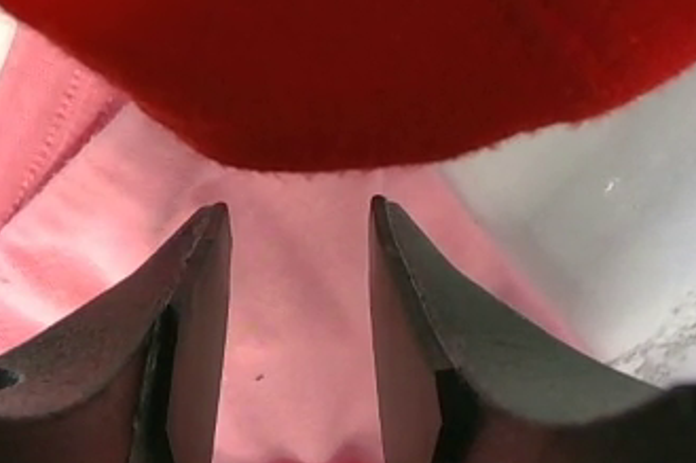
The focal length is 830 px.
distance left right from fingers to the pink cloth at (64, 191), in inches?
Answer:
left: 1.8 inches
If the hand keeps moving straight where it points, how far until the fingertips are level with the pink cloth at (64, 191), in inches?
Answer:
0.6 inches
